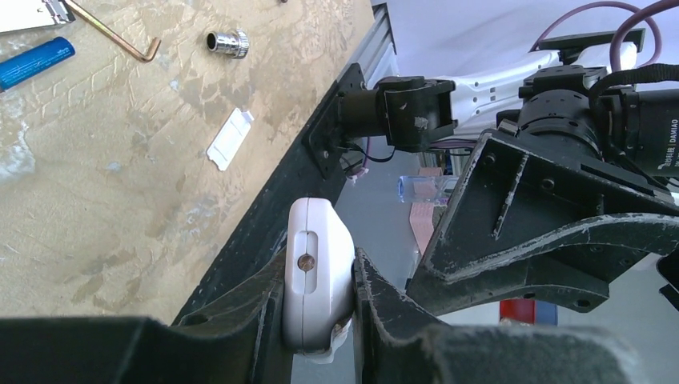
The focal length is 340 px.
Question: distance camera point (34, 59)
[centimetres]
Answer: Around 16.9cm.

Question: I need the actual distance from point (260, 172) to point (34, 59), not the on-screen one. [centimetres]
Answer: Around 18.8cm.

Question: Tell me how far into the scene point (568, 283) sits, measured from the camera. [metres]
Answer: Around 0.189m.

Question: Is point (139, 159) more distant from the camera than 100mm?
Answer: Yes.

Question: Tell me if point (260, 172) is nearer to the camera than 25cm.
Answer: No.

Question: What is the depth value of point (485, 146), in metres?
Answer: Around 0.175m.

